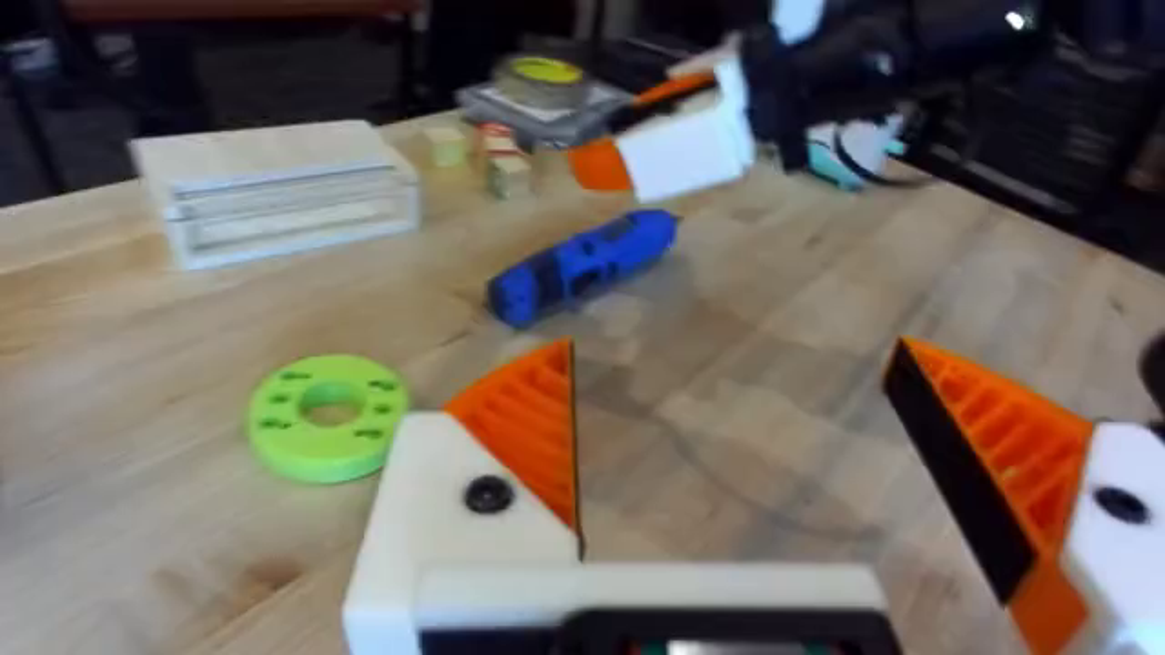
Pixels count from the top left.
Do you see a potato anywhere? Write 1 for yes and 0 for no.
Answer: 0
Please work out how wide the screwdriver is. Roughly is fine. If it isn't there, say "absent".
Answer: To fit around the screwdriver, the fingers should spread 5 centimetres.
